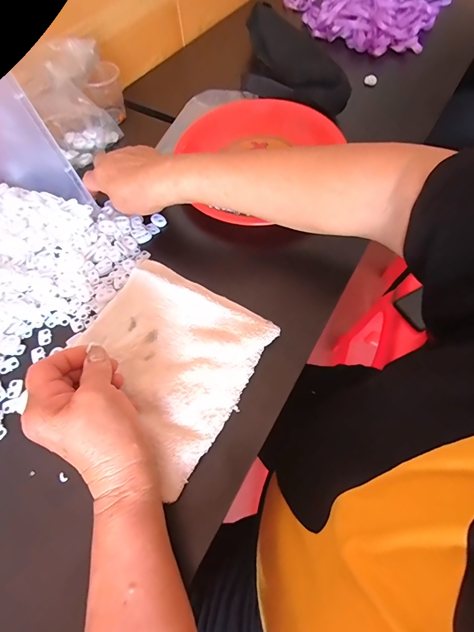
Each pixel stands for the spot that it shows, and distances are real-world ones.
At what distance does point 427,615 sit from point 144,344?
0.277m

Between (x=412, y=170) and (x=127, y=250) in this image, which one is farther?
(x=127, y=250)

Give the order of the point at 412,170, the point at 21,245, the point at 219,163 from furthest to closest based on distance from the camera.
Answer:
1. the point at 21,245
2. the point at 219,163
3. the point at 412,170

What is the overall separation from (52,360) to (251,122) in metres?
0.412

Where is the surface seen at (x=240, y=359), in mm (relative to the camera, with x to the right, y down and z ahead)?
(3, 41, 315)

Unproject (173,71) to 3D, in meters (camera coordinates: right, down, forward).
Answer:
(-0.131, -0.500, 0.685)

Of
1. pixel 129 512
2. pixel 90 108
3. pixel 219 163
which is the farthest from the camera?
pixel 90 108

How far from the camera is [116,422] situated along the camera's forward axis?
0.235m

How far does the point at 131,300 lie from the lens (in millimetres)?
357

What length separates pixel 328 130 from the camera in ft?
1.539

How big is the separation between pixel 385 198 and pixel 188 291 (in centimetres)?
20.6

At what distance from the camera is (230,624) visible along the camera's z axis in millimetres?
384

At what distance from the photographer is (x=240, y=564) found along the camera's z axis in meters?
0.461

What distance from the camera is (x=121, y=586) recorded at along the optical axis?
0.203 m

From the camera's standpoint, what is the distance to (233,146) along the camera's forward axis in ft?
1.593

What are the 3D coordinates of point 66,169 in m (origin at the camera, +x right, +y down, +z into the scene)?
(-0.193, -0.165, 0.378)

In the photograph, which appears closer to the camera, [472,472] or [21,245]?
[472,472]

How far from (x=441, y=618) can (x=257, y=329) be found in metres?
0.228

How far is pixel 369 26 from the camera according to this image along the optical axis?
0.615 meters

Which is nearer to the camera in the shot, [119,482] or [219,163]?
[119,482]

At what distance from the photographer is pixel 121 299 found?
35.7 cm

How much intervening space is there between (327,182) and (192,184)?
130 millimetres

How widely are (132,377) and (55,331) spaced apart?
11.6 cm
